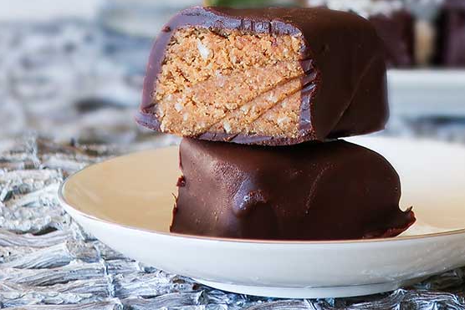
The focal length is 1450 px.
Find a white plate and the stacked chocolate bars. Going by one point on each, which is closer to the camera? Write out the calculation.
White plate: at (434, 244), depth: about 35.9 cm
Stacked chocolate bars: at (275, 123), depth: about 39.6 cm
Comparison: 35.9 < 39.6
Answer: white plate
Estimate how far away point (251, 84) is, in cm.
39.8
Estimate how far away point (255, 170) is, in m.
0.39
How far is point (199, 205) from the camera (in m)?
0.40
